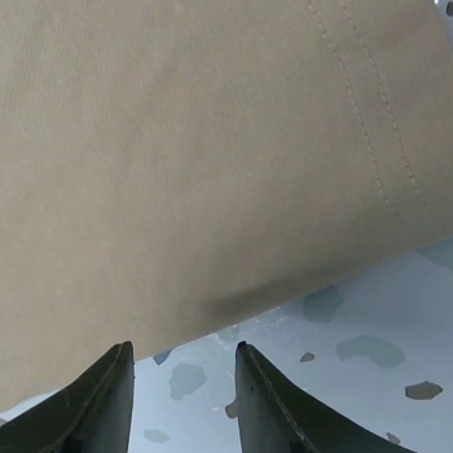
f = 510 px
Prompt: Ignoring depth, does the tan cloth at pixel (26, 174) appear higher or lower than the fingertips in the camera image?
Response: higher

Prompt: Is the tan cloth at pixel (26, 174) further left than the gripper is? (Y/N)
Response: Y

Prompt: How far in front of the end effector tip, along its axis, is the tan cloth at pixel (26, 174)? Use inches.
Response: 2.8

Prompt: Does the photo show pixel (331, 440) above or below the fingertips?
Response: below

